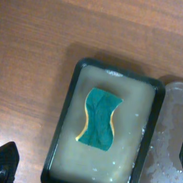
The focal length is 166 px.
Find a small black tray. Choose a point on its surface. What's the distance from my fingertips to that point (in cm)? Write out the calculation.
Where the fingertips would meet: pixel (98, 150), depth ≈ 9.5 cm
Small black tray: pixel (64, 110), depth ≈ 35.6 cm
Ahead = object depth − fingertip depth = 35.6 − 9.5 = 26.1 cm
Right of the fingertips ≈ -7.6 cm
Down from the fingertips ≈ 0.6 cm
Straight-line distance = √(ahead² + right² + down²) = √(26.1² + (-7.6)² + 0.6²) = 27.2 cm
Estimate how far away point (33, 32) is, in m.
0.371
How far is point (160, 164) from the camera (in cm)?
36.3
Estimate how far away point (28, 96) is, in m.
0.361
